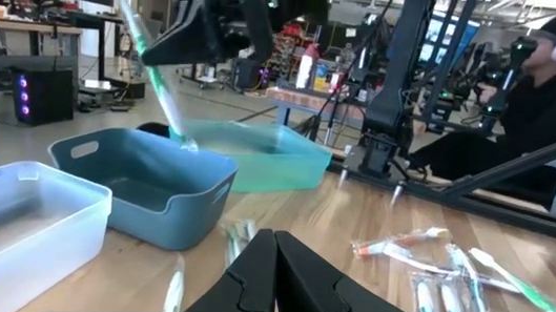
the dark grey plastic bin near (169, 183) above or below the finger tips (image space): Above.
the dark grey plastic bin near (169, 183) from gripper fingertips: 16.0 inches.
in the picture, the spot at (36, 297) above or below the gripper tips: Below.
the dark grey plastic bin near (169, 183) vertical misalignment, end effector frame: 4.1 inches down.
